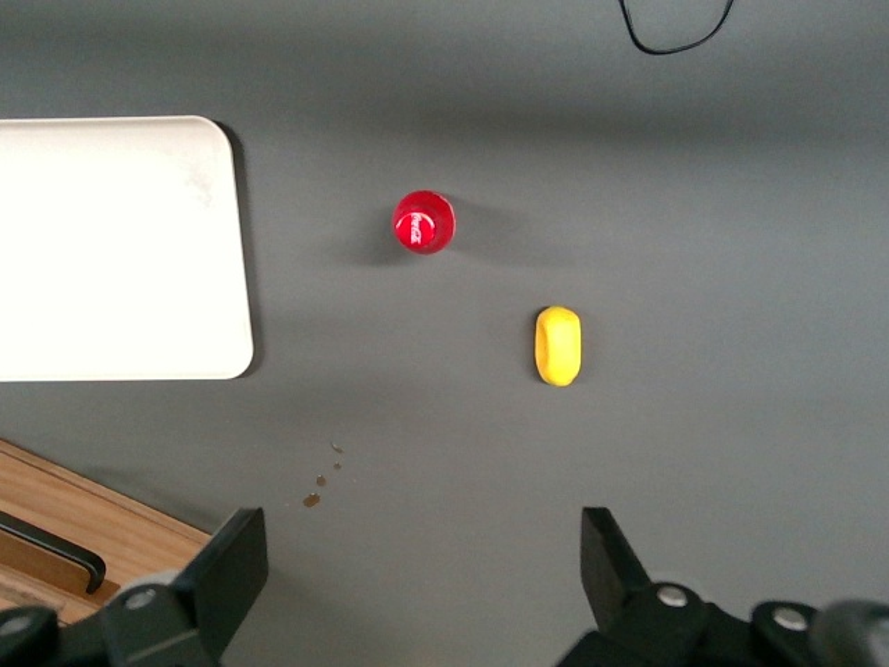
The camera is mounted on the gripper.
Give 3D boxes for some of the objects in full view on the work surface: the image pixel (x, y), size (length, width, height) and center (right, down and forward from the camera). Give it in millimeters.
- red bottle cap: [424, 221]; [44, 41, 183]; [-13, -95, 450] mm
- yellow plastic object: [557, 342]; [76, 43, 45]; [114, 10, 543] mm

